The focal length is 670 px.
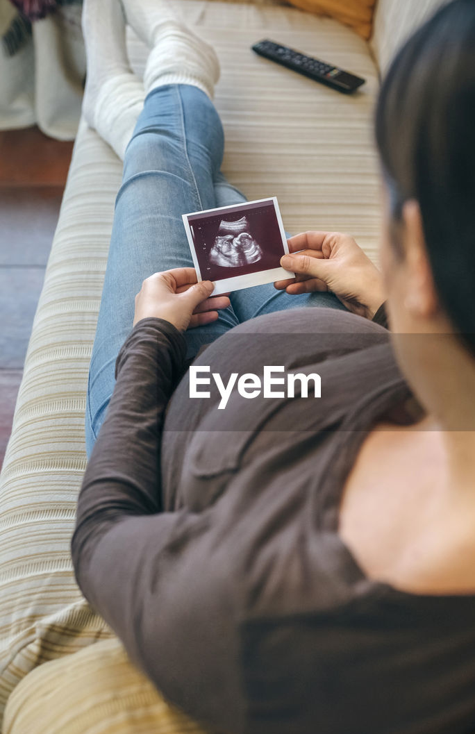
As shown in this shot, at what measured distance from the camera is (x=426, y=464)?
52 cm

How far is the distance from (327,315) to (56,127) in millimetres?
1636

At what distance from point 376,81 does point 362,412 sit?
1296mm

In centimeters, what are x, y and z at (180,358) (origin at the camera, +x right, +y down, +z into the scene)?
(-7, -1, 84)

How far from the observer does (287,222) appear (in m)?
1.26

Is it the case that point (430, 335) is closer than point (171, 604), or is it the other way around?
point (430, 335)

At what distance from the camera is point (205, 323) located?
936 mm

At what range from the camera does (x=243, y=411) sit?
0.65 meters

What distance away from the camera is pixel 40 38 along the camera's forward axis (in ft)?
6.50

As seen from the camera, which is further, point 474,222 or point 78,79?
point 78,79

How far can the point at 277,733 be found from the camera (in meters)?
0.48

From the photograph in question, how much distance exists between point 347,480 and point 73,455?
495 mm

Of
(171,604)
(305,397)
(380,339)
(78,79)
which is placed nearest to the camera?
(171,604)

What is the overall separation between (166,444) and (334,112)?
1066 millimetres

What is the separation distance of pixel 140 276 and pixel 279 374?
0.35 meters

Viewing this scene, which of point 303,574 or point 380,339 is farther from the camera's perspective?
point 380,339

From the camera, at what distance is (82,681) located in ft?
1.90

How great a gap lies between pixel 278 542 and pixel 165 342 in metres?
0.37

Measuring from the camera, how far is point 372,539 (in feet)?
1.57

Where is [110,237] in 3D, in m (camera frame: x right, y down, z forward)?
(-0.24, -0.24, 1.26)

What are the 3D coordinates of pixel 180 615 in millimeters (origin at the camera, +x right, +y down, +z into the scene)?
(-42, 186, 493)

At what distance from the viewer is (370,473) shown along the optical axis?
531mm

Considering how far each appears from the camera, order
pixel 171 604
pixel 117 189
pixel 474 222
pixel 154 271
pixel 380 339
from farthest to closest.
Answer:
pixel 117 189 → pixel 154 271 → pixel 380 339 → pixel 171 604 → pixel 474 222
